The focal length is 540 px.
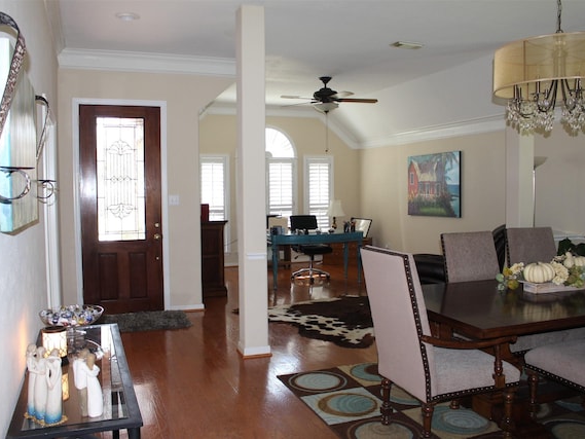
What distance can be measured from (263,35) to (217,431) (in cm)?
303

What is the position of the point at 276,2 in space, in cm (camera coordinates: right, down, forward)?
(-13, -174, 433)

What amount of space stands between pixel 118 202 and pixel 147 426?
3.36 m

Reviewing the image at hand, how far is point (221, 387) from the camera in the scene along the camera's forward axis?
3.88m

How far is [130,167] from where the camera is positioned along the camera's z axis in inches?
240

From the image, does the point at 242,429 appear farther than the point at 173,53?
No

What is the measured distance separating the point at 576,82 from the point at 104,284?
497 cm

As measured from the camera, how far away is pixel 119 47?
18.8 feet

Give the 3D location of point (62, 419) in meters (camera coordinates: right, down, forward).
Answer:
(-0.71, 0.62, 1.68)

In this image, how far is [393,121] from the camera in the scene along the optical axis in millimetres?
8928

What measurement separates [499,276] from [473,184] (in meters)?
4.25

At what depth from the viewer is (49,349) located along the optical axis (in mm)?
2184

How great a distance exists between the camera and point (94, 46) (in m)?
5.67

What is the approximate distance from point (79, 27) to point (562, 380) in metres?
4.79

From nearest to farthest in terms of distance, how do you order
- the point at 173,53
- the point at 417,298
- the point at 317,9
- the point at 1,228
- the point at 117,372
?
the point at 1,228, the point at 117,372, the point at 417,298, the point at 317,9, the point at 173,53

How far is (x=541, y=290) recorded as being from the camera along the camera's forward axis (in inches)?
138

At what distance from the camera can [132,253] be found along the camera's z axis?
6.12 meters

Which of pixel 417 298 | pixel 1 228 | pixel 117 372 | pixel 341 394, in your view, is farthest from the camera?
pixel 341 394

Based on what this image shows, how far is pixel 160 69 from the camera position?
240 inches

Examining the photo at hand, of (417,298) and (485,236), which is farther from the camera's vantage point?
(485,236)

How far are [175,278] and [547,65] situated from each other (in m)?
4.46

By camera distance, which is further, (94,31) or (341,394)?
(94,31)

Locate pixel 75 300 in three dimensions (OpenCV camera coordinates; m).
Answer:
(-2.37, 0.89, 5.93)
